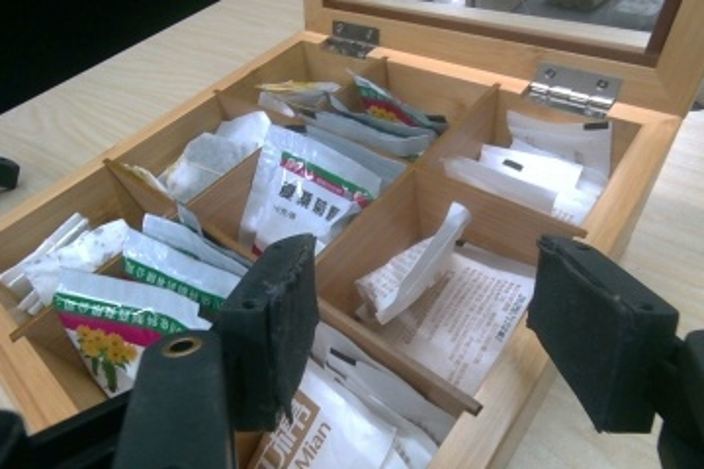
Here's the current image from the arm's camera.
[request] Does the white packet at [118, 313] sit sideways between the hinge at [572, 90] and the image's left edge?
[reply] yes
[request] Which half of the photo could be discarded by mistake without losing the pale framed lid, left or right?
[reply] left
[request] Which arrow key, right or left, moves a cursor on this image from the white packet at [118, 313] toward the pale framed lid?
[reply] right
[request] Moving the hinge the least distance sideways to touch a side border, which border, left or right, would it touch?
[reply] right
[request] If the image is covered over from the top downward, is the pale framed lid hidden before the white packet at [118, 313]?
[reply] yes
